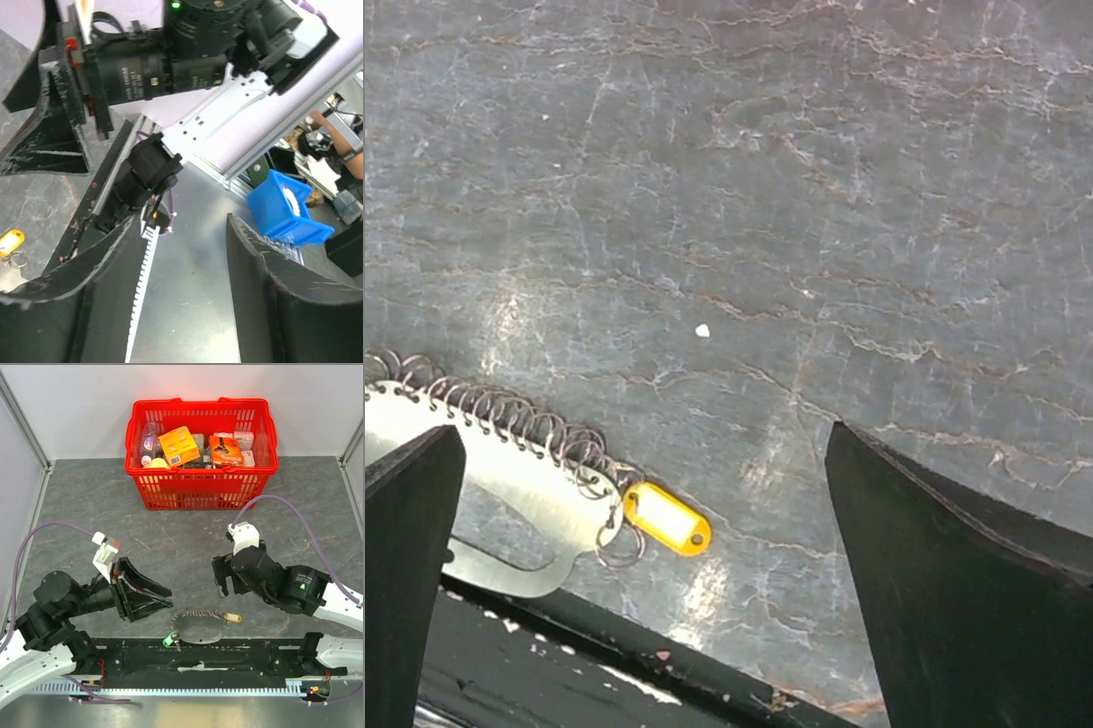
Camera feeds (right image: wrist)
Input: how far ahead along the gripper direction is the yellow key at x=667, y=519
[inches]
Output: approx. 2.6 in
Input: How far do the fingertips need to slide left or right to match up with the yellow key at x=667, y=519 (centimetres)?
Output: right: 1.0 cm
